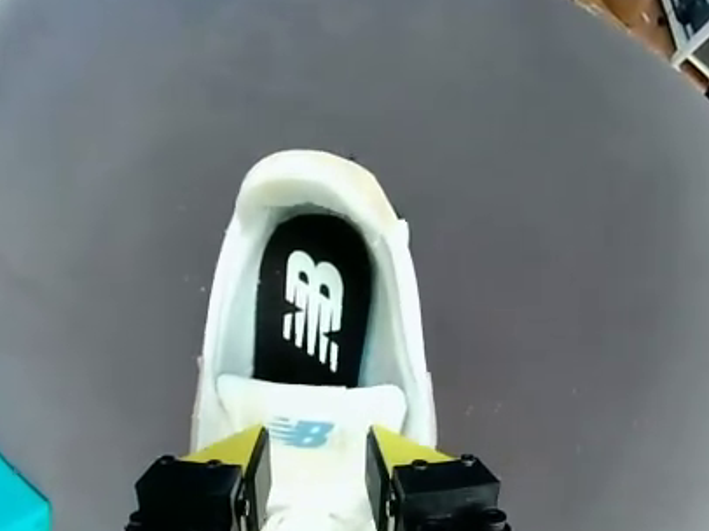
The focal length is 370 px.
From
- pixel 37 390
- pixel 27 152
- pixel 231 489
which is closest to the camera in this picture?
pixel 231 489

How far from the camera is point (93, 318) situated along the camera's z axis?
0.751 feet

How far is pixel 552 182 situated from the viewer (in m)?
0.234

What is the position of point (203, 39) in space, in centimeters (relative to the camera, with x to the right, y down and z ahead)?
(-12.5, -20.0, 25.8)

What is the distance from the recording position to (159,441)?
0.216 m

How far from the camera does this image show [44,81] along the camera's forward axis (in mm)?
266

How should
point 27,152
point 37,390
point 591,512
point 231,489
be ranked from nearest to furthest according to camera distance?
1. point 231,489
2. point 591,512
3. point 37,390
4. point 27,152

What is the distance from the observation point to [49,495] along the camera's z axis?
20.7 cm

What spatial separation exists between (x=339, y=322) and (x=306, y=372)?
31mm

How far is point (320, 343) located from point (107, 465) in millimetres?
215

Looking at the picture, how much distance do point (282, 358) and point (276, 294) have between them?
3.3cm

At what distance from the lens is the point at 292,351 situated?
0.182 m

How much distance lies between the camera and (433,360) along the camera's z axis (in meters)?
0.220

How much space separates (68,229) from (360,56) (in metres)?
0.274

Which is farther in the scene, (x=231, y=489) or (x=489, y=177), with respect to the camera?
(x=489, y=177)

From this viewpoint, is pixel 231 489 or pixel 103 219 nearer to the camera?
pixel 231 489

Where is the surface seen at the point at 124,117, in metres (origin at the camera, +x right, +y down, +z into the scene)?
(-0.190, -0.129, 0.251)

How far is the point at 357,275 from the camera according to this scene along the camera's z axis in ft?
0.605

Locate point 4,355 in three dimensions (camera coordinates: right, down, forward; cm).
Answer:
(-33.4, 8.2, 22.6)

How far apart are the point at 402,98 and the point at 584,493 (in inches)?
12.80

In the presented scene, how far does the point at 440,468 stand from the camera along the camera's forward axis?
0.085 m

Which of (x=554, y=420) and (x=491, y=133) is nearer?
(x=554, y=420)

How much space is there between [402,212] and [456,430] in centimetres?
14.4
